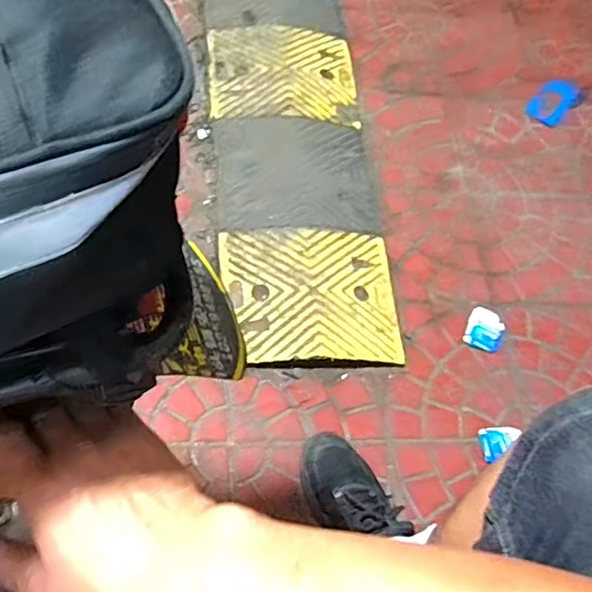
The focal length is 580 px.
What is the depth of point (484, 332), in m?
0.990
